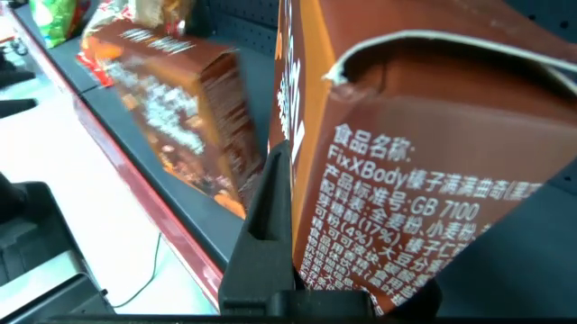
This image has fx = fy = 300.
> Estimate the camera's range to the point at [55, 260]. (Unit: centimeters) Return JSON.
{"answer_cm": 41.7}
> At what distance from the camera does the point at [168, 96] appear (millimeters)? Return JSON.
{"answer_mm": 215}
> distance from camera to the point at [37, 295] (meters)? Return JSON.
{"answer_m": 0.380}
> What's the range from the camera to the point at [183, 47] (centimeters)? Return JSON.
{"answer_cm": 19.9}
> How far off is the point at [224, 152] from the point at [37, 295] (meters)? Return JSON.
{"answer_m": 0.358}
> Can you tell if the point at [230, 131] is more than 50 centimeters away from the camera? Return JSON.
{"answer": false}
